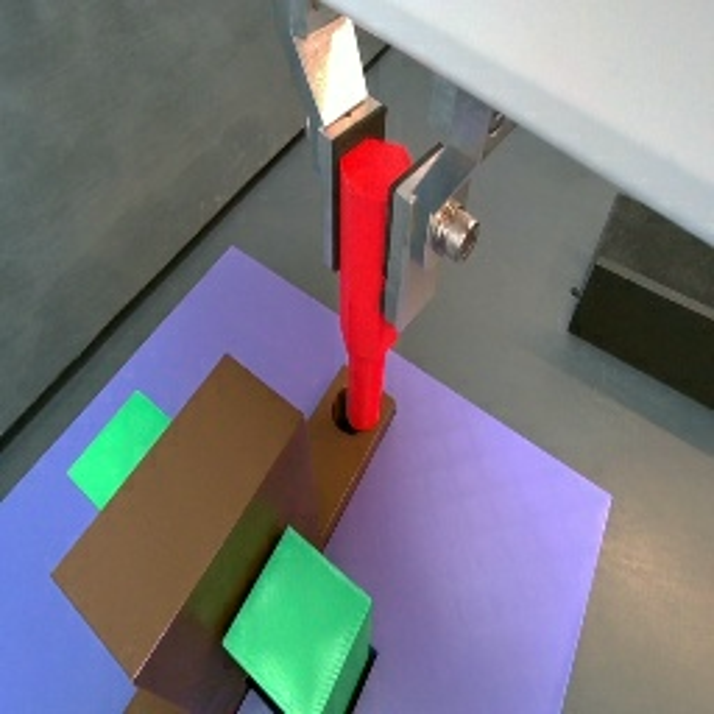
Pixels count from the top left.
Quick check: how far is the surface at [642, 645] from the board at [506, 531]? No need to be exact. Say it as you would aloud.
ten centimetres

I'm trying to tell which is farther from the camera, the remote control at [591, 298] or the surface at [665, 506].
no remote control visible

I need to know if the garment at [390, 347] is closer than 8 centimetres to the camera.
not in this picture

